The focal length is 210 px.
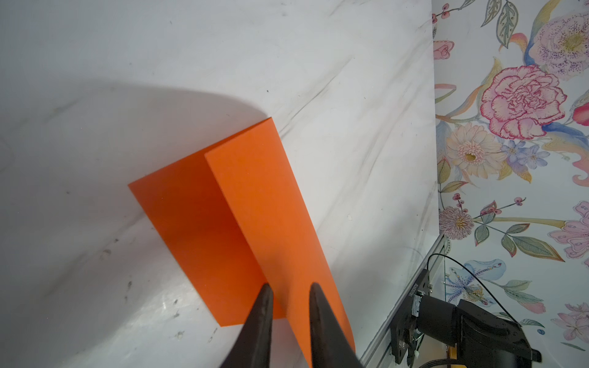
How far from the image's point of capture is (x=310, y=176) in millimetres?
195

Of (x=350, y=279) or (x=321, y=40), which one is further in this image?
(x=350, y=279)

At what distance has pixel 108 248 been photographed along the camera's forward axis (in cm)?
9.6

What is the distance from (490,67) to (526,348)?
1.782ft

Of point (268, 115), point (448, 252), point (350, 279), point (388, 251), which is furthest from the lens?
point (448, 252)

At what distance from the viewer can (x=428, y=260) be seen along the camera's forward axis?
0.487 metres

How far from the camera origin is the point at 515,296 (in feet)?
1.731

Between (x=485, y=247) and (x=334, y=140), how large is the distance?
621mm

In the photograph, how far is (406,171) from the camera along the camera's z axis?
0.381 meters

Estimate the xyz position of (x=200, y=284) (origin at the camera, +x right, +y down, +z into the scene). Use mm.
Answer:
(-52, 57, 118)

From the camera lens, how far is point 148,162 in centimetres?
10.6

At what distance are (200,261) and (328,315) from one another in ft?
0.229

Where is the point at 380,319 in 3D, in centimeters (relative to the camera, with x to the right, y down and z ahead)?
(13.2, 19.5, 30.6)

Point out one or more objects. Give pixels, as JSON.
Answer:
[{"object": "paper", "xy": [255, 207]}]

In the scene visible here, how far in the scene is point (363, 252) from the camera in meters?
0.269

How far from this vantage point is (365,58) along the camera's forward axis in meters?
0.271

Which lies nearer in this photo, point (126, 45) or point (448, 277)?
point (126, 45)

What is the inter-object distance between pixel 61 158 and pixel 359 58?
11.21 inches
